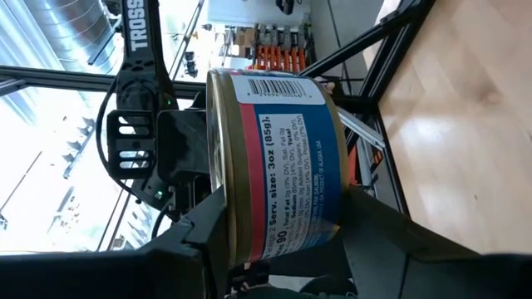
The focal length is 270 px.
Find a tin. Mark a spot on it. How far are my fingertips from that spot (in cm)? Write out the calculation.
Where the fingertips would meet: pixel (289, 196), depth ≈ 10.9 cm
Tin: pixel (278, 150), depth ≈ 8.8 cm
Forward = object depth - fingertip depth = 8.8 - 10.9 = -2.1 cm
Right of the fingertips ≈ -0.6 cm
Down from the fingertips ≈ -1.8 cm
Straight-line distance = sqrt(forward^2 + right^2 + down^2) = sqrt((-2.1)^2 + (-0.6)^2 + (-1.8)^2) = 2.8 cm
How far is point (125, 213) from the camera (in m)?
2.593
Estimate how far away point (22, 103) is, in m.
1.709
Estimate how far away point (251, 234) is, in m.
0.089
